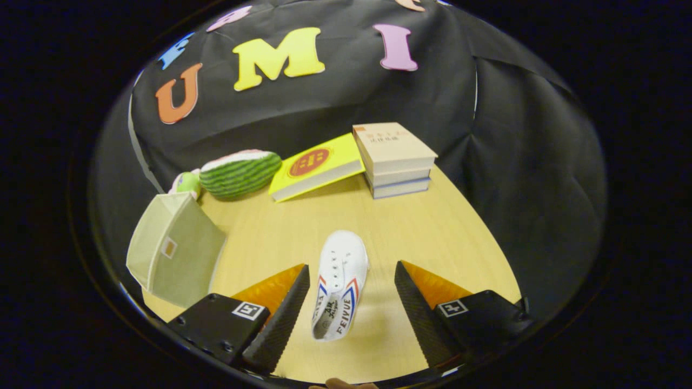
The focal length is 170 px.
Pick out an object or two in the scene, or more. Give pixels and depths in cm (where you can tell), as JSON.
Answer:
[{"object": "white canvas shoe", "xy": [339, 284], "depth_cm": 24.2}, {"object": "watermelon-slice plush", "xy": [240, 173], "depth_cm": 42.5}, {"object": "beige fabric storage box", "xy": [174, 249]}, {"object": "wooden table", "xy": [421, 232], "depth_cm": 36.4}, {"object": "yellow book", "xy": [316, 173], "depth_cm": 42.9}]

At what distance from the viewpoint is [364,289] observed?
0.263 meters

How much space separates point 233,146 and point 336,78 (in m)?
0.521

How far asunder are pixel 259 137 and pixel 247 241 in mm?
477

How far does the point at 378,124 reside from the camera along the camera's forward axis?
0.565 meters

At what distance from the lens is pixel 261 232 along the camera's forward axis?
15.34 inches

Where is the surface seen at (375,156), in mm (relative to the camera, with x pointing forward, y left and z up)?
(393, -57, 108)

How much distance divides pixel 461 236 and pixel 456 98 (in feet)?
2.224

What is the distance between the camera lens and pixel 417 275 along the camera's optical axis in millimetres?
113

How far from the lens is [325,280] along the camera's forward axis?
253 millimetres

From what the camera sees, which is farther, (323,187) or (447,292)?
(323,187)

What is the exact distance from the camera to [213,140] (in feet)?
1.772

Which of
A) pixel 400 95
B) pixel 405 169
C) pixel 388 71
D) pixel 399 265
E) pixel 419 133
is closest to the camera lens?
pixel 399 265

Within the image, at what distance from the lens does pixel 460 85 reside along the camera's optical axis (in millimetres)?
486

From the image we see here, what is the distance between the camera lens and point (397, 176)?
16.53 inches

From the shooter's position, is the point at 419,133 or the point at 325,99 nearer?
the point at 325,99

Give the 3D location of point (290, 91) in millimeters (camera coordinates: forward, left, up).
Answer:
(492, 221, 443)

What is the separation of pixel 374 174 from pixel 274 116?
0.473 m
